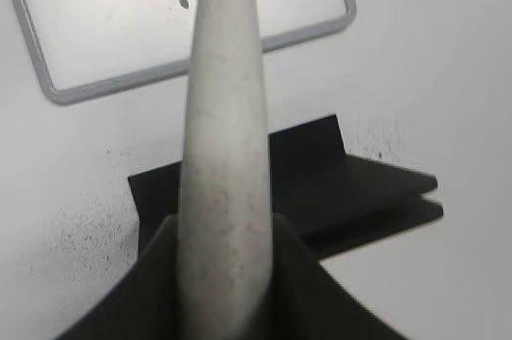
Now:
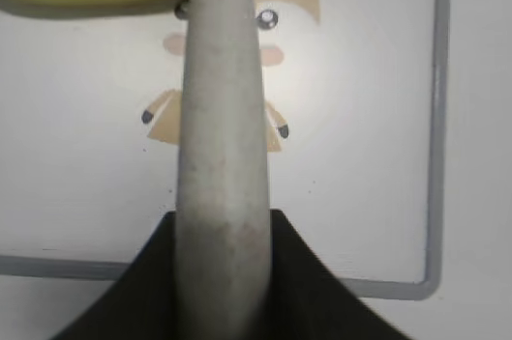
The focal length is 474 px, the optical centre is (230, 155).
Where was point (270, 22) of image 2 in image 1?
out of view
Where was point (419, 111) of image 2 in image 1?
out of view
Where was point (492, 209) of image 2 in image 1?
out of view
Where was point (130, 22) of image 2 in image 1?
out of view
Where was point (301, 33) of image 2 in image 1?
out of view
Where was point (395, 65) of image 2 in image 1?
out of view
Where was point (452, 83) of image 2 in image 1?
out of view
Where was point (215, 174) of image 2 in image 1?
moved
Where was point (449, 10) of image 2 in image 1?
out of view
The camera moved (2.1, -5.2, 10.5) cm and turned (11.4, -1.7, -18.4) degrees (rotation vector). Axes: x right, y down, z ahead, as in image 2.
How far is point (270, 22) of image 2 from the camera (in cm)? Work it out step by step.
Match in image 1: out of view, so can't triangulate
Depth ~ 23.5 cm
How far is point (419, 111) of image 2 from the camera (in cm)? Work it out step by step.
Match in image 1: out of view, so can't triangulate
Depth ~ 23.9 cm
